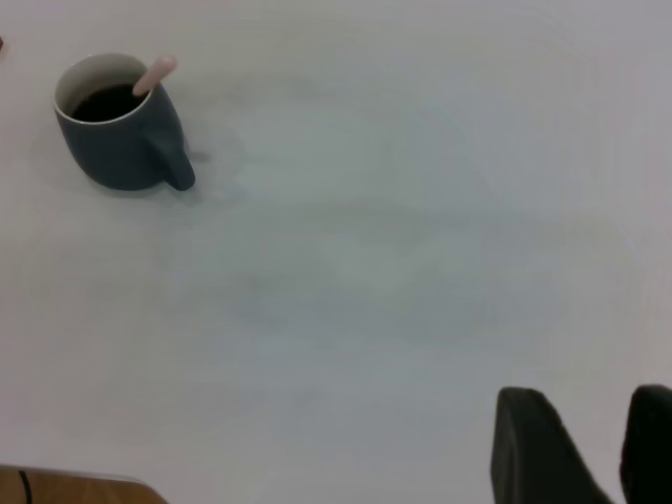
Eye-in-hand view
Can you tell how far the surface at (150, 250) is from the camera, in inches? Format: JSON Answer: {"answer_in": 21.5}
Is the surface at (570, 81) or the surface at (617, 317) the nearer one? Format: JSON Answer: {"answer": "surface at (617, 317)"}
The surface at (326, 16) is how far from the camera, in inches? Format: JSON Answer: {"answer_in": 27.1}
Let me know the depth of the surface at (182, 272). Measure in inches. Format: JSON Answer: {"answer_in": 21.1}
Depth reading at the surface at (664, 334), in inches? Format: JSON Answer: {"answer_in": 20.1}
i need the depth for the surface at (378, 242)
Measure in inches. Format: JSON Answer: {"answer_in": 21.7}
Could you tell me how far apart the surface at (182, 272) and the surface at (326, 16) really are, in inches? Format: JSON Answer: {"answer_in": 13.1}
